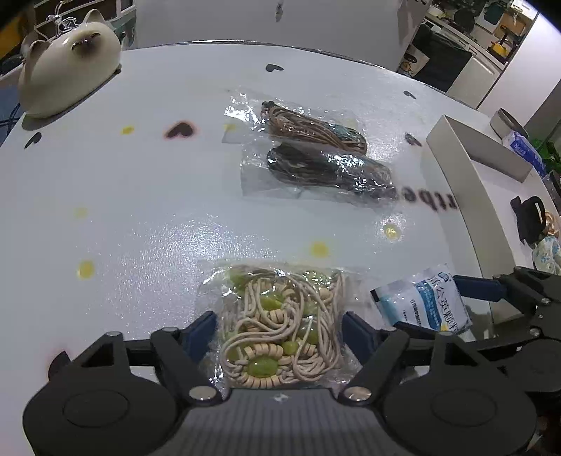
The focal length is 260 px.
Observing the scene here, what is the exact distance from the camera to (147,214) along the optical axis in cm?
18.6

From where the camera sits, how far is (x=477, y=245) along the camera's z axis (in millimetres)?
235

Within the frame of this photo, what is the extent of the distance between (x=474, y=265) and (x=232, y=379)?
26.8 cm

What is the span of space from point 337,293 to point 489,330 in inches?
7.68

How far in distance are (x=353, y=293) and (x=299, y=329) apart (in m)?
0.069

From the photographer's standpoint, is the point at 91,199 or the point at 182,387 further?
the point at 91,199

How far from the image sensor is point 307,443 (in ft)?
0.144

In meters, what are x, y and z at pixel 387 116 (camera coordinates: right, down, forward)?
(0.156, -0.202, 0.315)

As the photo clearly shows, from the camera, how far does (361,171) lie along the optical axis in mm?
234

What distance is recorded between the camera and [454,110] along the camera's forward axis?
41.2cm

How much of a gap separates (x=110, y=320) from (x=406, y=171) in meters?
0.320

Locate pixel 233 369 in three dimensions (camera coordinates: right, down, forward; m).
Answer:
(-0.024, 0.060, 0.127)

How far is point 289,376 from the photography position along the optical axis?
130 mm

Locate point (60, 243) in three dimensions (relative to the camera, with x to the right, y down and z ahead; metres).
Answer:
(-0.181, -0.011, 0.160)

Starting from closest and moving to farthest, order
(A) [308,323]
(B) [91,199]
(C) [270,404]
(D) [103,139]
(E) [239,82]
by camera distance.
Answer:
1. (C) [270,404]
2. (A) [308,323]
3. (B) [91,199]
4. (D) [103,139]
5. (E) [239,82]

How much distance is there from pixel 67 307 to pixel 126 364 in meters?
0.132

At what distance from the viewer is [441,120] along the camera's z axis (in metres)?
0.268

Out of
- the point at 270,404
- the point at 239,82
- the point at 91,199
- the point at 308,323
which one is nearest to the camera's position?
the point at 270,404

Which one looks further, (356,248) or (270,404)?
(356,248)

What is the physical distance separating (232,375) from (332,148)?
216 mm

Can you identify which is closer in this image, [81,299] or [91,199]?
[81,299]

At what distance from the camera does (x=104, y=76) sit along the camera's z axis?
9.72 inches

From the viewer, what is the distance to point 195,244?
183mm
